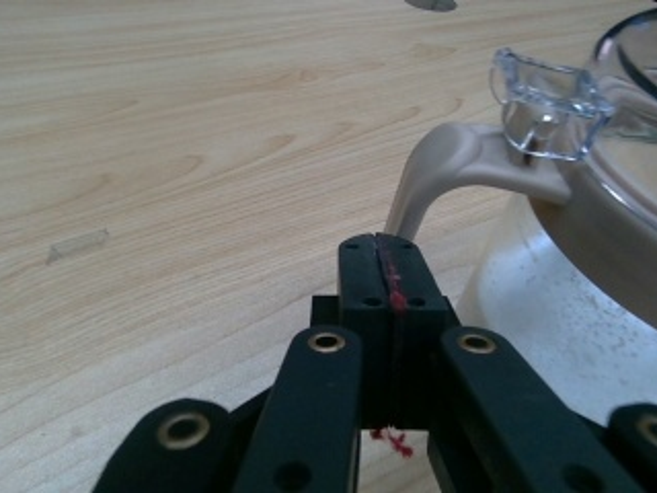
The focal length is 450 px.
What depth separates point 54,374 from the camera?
0.140 m

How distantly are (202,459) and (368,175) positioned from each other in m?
0.182

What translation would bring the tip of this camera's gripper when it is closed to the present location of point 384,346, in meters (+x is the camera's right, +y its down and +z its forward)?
(0.000, 0.010, -0.033)

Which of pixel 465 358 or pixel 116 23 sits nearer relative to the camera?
pixel 465 358

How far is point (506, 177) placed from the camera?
95 mm

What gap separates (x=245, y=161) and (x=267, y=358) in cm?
10.9

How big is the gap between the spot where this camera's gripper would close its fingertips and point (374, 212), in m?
0.094

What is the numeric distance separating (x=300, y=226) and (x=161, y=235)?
5.8 cm

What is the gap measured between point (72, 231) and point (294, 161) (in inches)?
4.07

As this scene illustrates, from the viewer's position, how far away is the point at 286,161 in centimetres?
22.3

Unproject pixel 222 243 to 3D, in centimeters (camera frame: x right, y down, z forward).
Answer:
(-4.3, -0.1, 18.3)

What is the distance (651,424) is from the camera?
5.6cm

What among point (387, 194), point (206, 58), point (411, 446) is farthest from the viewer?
point (206, 58)

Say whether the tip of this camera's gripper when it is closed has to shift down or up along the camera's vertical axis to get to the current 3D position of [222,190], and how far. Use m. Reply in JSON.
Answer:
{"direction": "up", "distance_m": 0.034}

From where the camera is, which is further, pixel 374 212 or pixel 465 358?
pixel 374 212

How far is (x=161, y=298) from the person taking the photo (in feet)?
0.533

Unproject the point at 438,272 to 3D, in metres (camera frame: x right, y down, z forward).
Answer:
(0.045, 0.011, 0.183)

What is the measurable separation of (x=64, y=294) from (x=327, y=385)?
13.6 centimetres

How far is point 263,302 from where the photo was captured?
165 millimetres

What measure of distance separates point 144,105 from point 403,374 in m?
0.225

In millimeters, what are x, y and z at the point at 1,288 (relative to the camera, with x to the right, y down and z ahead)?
(-118, 15, 159)

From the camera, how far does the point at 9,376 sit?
13.8 cm

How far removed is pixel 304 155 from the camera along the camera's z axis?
228 mm

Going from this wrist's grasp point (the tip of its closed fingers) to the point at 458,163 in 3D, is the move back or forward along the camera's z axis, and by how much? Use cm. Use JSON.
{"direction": "back", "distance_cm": 1.9}

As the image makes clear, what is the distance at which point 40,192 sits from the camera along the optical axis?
0.194 meters

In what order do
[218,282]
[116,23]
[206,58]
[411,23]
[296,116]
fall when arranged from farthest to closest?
1. [411,23]
2. [116,23]
3. [206,58]
4. [296,116]
5. [218,282]

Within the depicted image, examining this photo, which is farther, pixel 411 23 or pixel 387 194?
pixel 411 23
